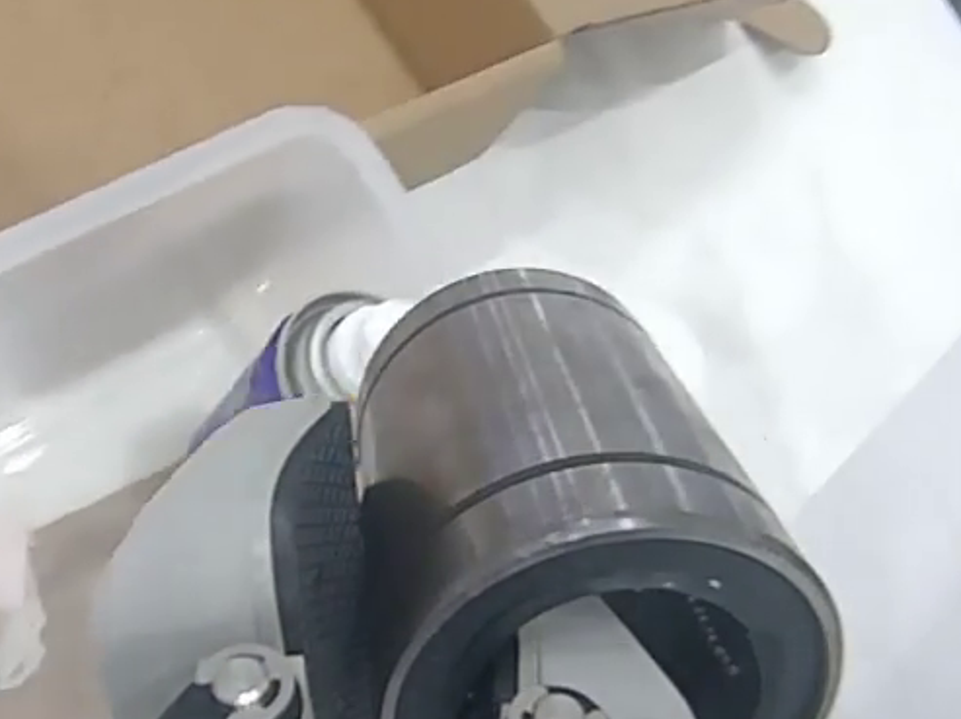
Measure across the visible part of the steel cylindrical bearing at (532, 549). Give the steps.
True size ≈ 5.2 cm
Edges: (365, 574), (776, 514)
Size in the image = sqrt((776 - 365)^2 + (574 - 514)^2) = 415 px
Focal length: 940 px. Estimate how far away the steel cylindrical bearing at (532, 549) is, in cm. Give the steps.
Distance = focal length * true size / size in the image = 940 * 5.2 / 415 = 11.8 cm
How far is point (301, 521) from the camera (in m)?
0.116
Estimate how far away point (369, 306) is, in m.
0.212
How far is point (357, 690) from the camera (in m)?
0.120
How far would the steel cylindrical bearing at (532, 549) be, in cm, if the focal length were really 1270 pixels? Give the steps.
Distance = focal length * true size / size in the image = 1270 * 5.2 / 415 = 15.9 cm
